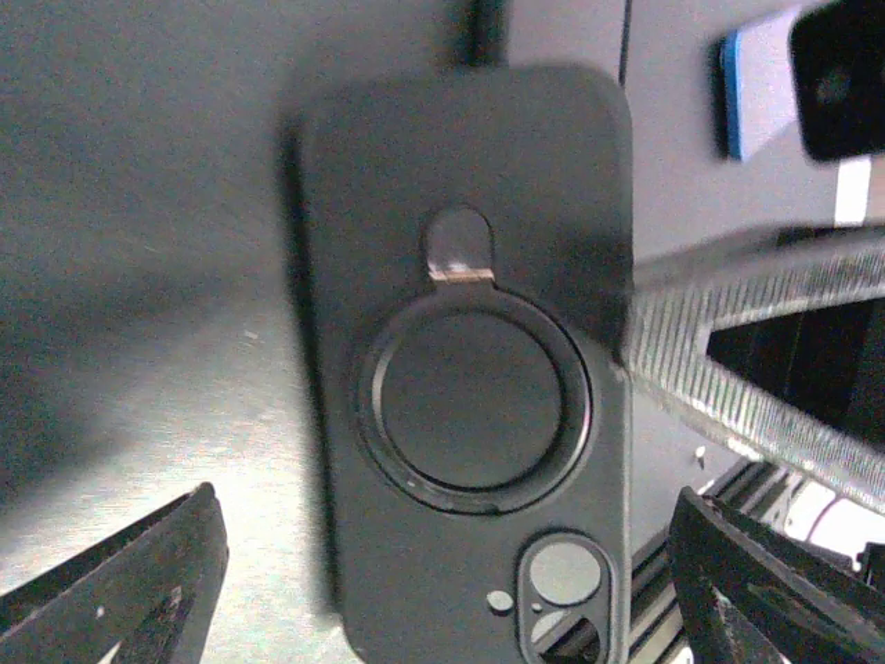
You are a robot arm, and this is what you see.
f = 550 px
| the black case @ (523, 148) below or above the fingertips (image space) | above |
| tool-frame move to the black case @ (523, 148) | 1.6 cm right, 5.7 cm up, 4.9 cm forward |
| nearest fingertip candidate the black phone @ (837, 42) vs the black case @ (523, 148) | black case |
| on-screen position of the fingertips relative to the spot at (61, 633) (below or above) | above |
